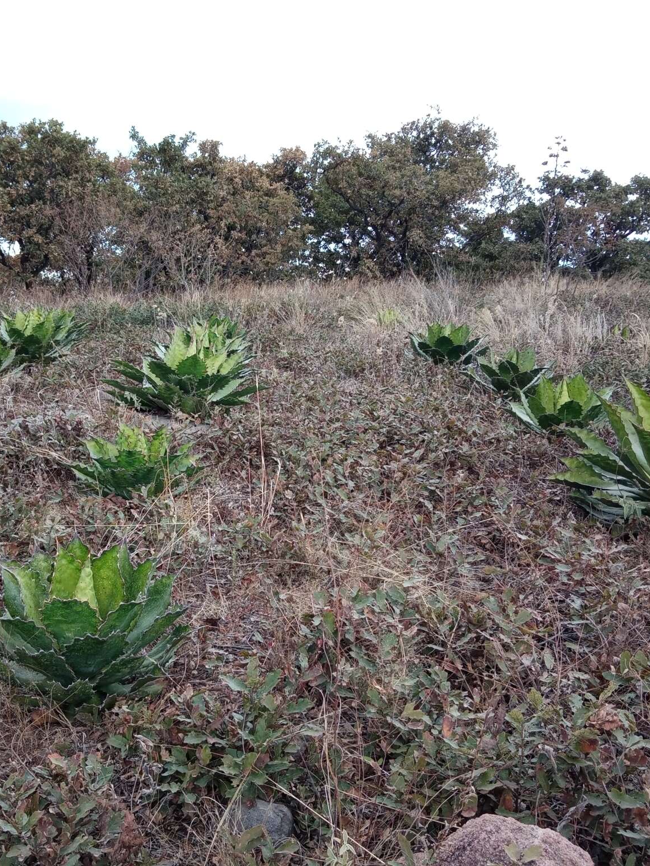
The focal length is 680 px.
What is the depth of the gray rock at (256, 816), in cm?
160.7
